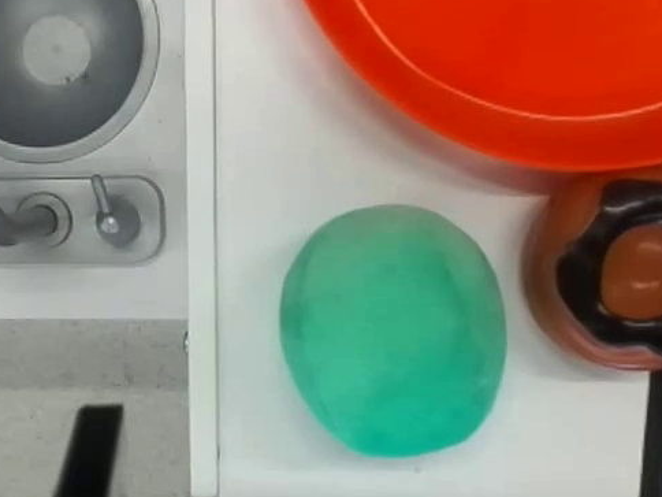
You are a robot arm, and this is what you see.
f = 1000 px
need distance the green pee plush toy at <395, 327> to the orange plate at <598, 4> 116 millimeters
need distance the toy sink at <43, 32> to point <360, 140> 457 millimeters
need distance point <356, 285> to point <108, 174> 446 millimeters
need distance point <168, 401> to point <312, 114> 864 millimeters
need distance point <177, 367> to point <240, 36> 853 millimeters
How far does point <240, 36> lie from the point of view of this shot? 307 millimeters
